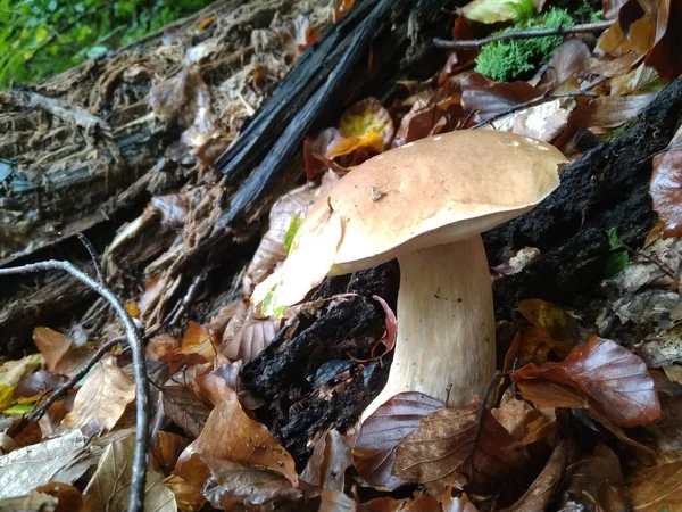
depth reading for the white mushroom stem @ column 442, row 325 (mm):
332
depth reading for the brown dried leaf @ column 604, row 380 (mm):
314
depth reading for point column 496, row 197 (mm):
274
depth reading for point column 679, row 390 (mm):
319
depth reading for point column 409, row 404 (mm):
328
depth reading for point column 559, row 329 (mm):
367
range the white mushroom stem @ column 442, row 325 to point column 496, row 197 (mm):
83
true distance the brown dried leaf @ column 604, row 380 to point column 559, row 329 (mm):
56
